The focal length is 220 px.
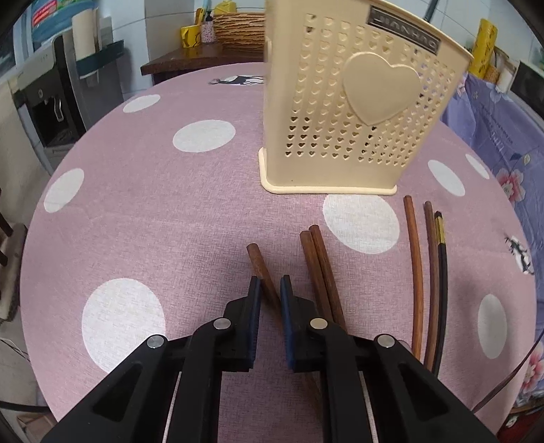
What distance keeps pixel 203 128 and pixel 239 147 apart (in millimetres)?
61

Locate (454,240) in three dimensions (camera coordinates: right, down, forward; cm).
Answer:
(18.6, 1.7, 16.3)

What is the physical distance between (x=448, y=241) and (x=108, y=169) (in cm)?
35.8

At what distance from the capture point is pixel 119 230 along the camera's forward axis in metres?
0.142

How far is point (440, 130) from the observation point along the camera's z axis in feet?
1.089

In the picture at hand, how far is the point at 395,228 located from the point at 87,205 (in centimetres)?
28.3

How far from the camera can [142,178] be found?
176 millimetres

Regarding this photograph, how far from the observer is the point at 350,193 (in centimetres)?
18.2

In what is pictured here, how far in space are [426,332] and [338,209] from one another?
12.1cm

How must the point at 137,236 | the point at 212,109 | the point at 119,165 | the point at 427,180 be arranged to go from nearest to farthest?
the point at 137,236 < the point at 119,165 < the point at 427,180 < the point at 212,109

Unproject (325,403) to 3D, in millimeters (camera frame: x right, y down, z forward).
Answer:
(15, 50, 44)

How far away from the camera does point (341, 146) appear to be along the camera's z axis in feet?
0.467

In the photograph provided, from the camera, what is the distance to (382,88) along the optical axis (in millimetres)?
100

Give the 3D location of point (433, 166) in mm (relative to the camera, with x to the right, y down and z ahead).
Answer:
(223, -77, 234)

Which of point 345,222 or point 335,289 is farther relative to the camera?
point 345,222

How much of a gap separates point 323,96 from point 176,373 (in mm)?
151

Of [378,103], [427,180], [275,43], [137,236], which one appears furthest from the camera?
[427,180]

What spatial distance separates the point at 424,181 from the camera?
210mm

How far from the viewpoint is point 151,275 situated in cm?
12.6

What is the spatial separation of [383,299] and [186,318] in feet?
0.420

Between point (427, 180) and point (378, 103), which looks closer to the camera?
point (378, 103)

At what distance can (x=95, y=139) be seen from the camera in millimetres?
219

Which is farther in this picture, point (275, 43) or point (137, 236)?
point (137, 236)
